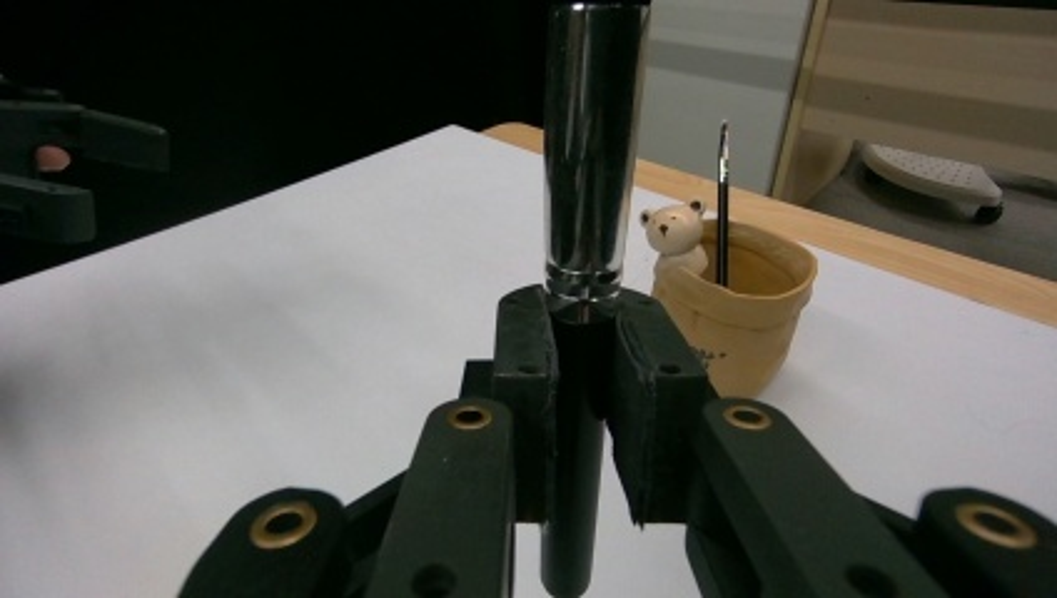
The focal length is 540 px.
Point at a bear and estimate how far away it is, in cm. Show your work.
Location: (674, 223)
Endpoints: (672, 206), (675, 266)
Span in the image = sqrt((675 - 672)^2 + (266 - 206)^2) = 60 px
Real span: about 3.0 cm
Depth = focal length * real span / span in the image = 540 * 3.0 / 60 = 27.0 cm
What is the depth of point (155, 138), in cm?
29.7
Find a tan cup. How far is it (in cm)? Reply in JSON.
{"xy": [736, 317], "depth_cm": 25.8}
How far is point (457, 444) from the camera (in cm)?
6.4
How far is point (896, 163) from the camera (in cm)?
168.1
